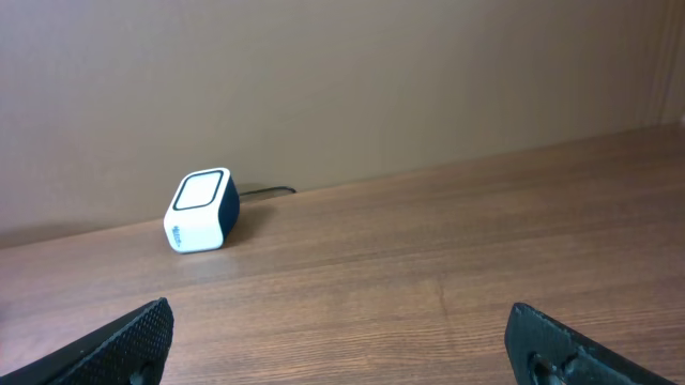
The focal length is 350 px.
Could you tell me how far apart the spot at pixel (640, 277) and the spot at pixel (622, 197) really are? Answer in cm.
Approx. 15.7 centimetres.

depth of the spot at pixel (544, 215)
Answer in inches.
Approx. 16.9 inches.

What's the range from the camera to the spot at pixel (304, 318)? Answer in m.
Approx. 0.357 metres.

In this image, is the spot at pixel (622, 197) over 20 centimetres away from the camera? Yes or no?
Yes.

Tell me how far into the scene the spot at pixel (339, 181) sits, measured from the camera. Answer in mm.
Approx. 645 millimetres.

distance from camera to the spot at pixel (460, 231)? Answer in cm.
Approx. 43.6 centimetres.

